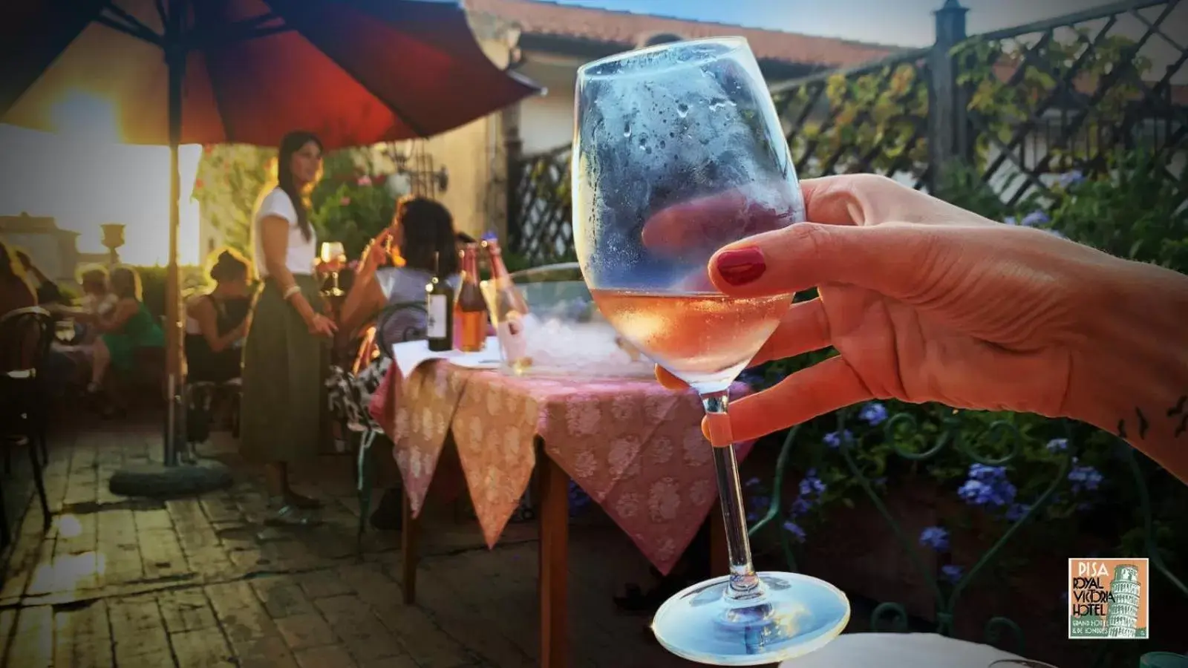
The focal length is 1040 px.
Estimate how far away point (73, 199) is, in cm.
380.0
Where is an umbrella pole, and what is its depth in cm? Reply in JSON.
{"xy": [176, 387], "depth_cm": 420.3}
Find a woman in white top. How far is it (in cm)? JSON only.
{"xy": [286, 332], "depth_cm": 454.5}
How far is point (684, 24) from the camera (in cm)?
449.8
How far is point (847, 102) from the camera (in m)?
4.768
